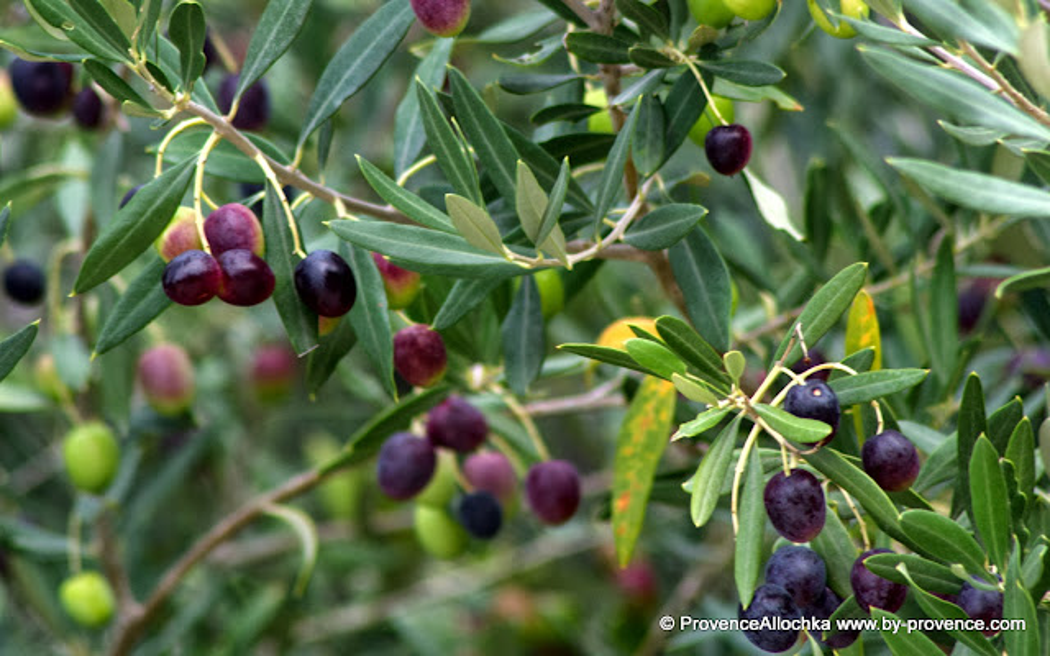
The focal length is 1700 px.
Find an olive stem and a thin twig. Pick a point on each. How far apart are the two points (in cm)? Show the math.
Olive stem: at (200, 187), depth ≈ 47.4 cm
Thin twig: at (292, 173), depth ≈ 49.4 cm
Offset across the image ≈ 2.4 cm
Depth offset = 49.4 - 47.4 = 2.0 cm
Total distance = √(offset across the image² + depth offset²) = √(2.4² + 2.0²) = 3.1 cm
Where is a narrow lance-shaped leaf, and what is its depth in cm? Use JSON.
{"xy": [424, 250], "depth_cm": 47.4}
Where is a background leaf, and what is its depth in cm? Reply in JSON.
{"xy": [135, 227], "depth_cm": 46.9}
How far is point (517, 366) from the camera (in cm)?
56.4
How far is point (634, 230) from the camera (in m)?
0.493
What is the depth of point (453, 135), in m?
0.474
